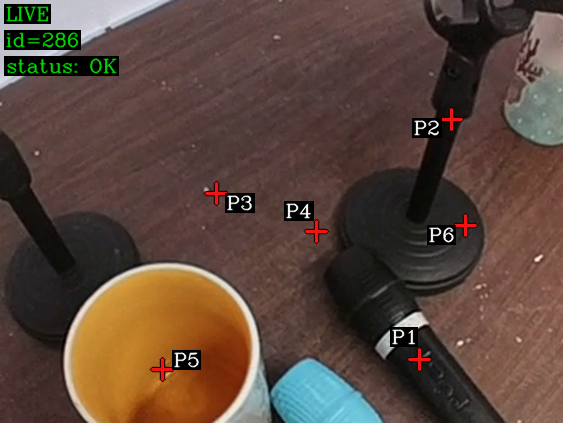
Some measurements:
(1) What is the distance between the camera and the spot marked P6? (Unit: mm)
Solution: 374 millimeters
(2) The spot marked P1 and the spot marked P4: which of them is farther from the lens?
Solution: the spot marked P4
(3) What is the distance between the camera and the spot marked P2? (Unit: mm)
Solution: 287 millimeters
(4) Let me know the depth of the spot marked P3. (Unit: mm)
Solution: 420 millimeters
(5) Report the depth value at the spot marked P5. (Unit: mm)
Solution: 307 millimeters
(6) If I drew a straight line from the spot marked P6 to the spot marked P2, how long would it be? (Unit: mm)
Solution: 116 millimeters
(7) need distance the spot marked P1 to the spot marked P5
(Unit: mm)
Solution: 158 millimeters
